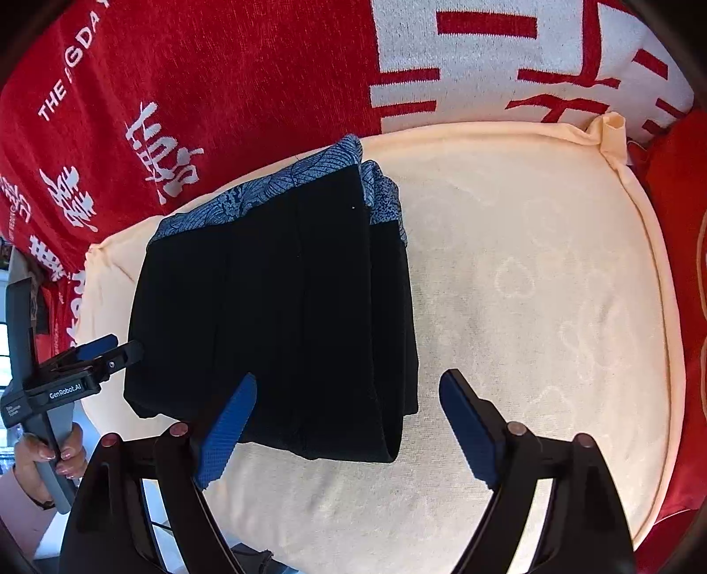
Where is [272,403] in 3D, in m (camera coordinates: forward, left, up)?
(0.136, 0.041, -0.056)

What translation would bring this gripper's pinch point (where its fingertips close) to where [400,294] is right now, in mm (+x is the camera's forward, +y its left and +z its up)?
(14, -27, 40)

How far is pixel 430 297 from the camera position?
7.66 inches

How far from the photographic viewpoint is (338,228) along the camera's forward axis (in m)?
0.148

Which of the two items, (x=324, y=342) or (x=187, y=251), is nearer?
(x=324, y=342)

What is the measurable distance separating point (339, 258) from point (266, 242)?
0.059 meters

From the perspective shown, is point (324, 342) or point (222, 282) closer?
point (324, 342)

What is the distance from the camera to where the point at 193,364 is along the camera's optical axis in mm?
174

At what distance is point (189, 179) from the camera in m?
0.268

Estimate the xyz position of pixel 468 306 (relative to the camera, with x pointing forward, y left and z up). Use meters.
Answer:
(0.183, -0.087, -0.004)

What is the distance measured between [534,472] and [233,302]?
182mm

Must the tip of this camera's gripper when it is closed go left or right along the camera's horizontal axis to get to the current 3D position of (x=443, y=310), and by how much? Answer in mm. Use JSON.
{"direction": "right", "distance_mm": 69}

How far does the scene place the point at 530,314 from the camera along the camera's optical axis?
163 millimetres

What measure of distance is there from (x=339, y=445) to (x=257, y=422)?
0.050m

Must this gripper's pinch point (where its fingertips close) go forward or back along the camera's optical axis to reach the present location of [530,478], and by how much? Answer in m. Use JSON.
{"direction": "back", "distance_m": 0.082}

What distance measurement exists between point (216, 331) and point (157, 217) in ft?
1.119

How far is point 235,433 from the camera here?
0.086 metres

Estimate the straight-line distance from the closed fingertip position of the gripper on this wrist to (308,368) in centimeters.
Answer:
2.2

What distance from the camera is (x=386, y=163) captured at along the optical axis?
0.754 feet

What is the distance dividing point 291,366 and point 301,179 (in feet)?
0.385

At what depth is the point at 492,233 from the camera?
0.186 m

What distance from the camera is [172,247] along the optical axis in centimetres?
21.9

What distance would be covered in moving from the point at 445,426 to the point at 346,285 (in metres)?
0.124

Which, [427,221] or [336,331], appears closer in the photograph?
[336,331]

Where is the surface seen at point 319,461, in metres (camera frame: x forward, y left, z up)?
(0.197, 0.023, -0.133)
